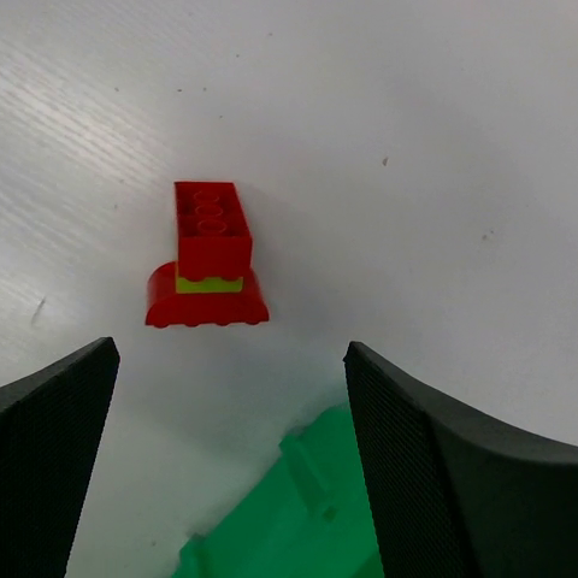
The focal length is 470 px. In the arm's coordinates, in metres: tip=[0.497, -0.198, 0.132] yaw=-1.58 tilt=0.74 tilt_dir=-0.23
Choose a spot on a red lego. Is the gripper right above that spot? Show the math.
Red lego: pixel (213, 231)
Going straight down, the gripper lands at: (204, 302)
Error right in the picture ~ 0.004 m
Error up in the picture ~ 0.035 m
Picture right, in the arm's axes = (cos(yaw), sin(yaw)) = (cos(-1.58), sin(-1.58)) = (-0.009, -1.000)
Picture up, in the arm's axes = (-sin(yaw), cos(yaw)) = (1.000, -0.009)
Move = error right * picture right + error up * picture up = 0.004 * (-0.009, -1.000) + 0.035 * (1.000, -0.009) = (0.035, -0.004) m
New position = tip + move = (0.497, -0.198) + (0.035, -0.004) = (0.532, -0.202) m
Length of the move = sqrt(0.035**2 + (-0.004)**2) = 0.035 m
Lined up (within 0.02 m)? 0.035 >= 0.02, so no
